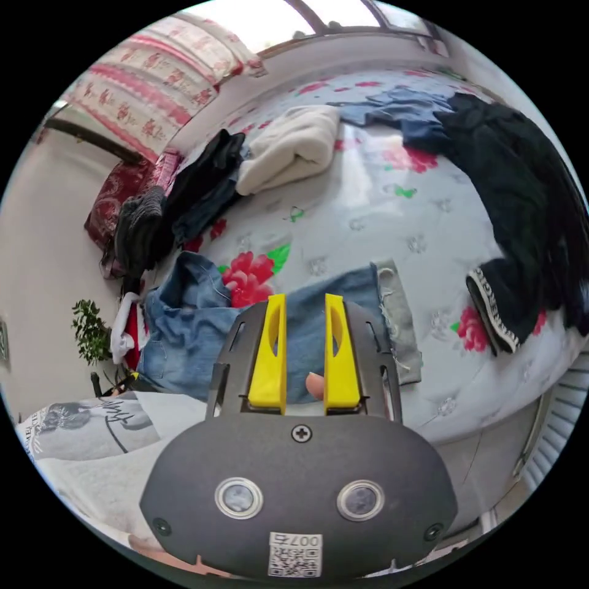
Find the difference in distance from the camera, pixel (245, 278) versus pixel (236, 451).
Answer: 0.36 m.
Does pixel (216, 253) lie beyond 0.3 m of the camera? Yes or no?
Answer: Yes.
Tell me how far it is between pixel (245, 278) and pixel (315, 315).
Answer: 0.20 m.
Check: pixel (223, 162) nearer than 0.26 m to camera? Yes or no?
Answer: No.
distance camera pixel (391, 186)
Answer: 0.28 m.
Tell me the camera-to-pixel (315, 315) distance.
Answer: 0.29 m.
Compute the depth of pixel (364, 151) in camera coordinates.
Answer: 0.32 m.
